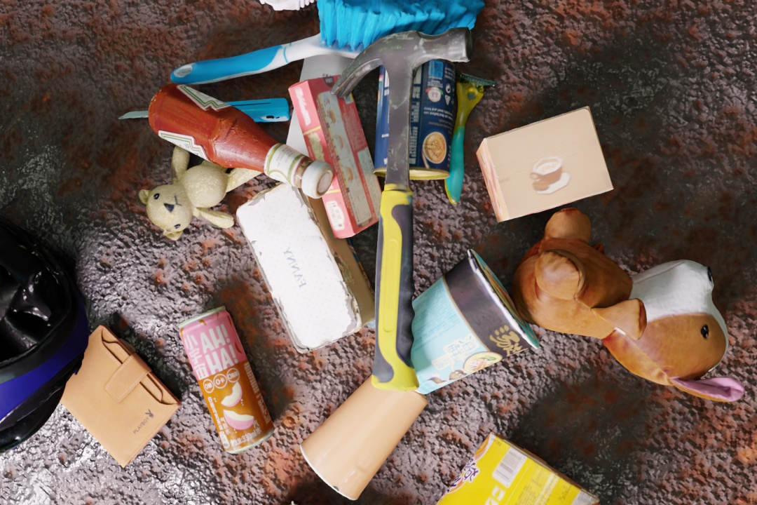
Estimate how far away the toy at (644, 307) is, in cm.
57.1
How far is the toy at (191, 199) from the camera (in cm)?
68.4
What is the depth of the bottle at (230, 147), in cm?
62.9
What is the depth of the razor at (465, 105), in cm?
65.0
